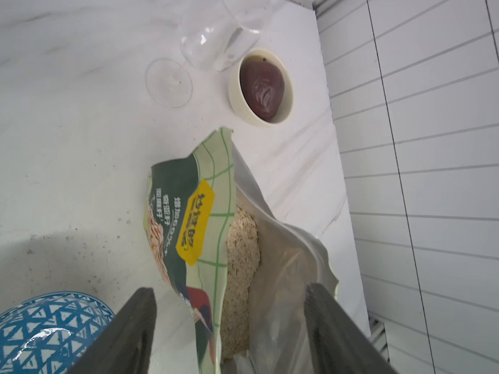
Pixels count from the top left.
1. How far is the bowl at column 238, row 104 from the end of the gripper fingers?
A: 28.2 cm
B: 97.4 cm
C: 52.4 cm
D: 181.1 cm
A
